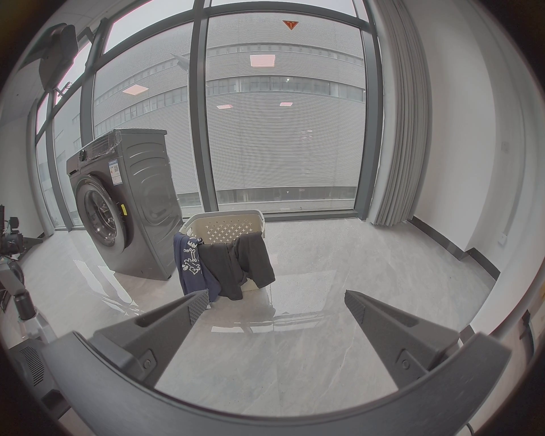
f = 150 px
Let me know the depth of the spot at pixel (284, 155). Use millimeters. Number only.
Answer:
1225
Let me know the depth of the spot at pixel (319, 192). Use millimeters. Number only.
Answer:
1402
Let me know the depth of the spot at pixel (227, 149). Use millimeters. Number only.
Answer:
1162
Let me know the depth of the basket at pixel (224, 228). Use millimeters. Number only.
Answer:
795
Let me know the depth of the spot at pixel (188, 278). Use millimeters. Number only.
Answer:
533
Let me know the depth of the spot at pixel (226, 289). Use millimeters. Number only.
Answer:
600
